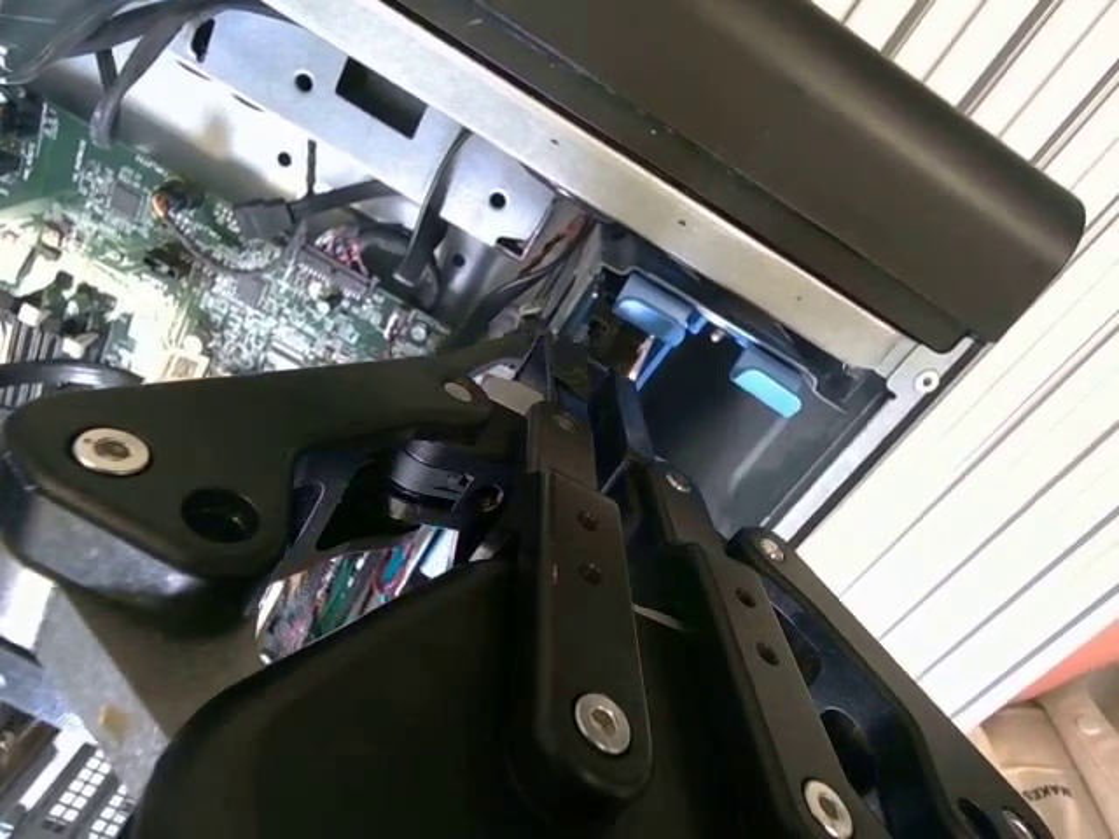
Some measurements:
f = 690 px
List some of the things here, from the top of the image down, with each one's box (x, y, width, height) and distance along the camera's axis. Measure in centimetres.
- black cable: [89, 12, 102, 137]; 13.9 cm
- black cable: [96, 49, 23, 40]; 16.7 cm
- green circuit board: [0, 101, 444, 277]; 28.6 cm
- black cable: [395, 128, 77, 157]; 20.5 cm
- black cable: [290, 180, 107, 40]; 26.1 cm
- blue plastic latch: [614, 274, 78, 74]; 14.8 cm
- blue plastic latch: [731, 346, 72, 72]; 15.2 cm
- beige shoe: [970, 704, 142, 135]; 53.2 cm

